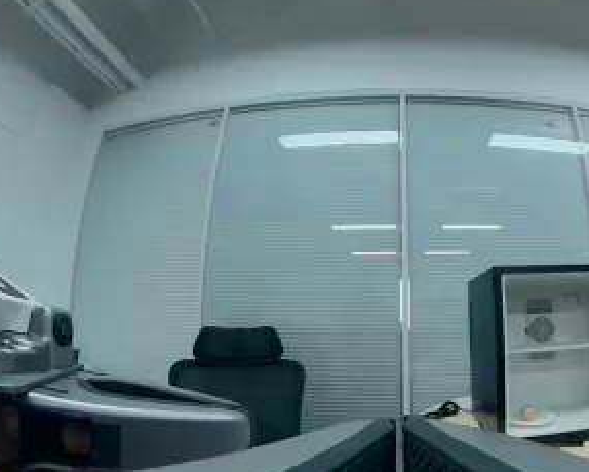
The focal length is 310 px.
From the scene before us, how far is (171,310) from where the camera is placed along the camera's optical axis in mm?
1757

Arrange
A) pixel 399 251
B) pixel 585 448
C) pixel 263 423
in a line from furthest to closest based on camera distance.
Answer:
pixel 399 251, pixel 263 423, pixel 585 448

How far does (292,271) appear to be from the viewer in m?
1.606

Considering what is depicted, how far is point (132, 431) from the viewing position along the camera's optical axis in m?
0.114

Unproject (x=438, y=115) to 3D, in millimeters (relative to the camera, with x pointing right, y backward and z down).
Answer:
(778, -1599, -712)

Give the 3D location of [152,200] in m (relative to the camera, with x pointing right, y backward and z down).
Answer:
(-0.887, -1.998, -0.228)

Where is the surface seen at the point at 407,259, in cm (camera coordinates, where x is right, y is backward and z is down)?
(54.5, -144.6, 11.2)

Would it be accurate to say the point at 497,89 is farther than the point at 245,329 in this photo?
Yes

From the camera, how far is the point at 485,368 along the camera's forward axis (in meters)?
0.697

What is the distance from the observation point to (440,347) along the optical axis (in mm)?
1289

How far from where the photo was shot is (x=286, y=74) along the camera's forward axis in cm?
193.6

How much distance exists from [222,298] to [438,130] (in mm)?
1491

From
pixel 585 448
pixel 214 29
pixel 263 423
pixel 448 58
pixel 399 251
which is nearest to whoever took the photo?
pixel 585 448

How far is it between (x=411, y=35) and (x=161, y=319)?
7.529 feet

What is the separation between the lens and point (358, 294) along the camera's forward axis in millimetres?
1478

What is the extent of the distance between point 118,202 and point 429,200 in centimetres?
195.8

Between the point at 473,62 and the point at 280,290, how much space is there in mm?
1792

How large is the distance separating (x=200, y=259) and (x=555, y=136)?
7.116ft

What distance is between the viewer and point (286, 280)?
1.605m

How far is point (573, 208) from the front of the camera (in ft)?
4.039

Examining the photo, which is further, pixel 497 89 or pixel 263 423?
pixel 497 89

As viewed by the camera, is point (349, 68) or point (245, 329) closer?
point (245, 329)

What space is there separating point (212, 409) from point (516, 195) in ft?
5.659
